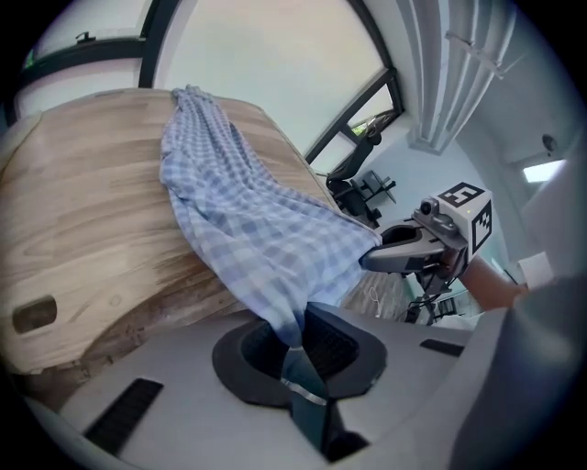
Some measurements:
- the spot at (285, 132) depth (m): 1.22
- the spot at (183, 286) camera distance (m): 0.14
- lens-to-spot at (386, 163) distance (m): 2.25
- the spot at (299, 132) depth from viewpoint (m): 1.30
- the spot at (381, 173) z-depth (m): 2.39
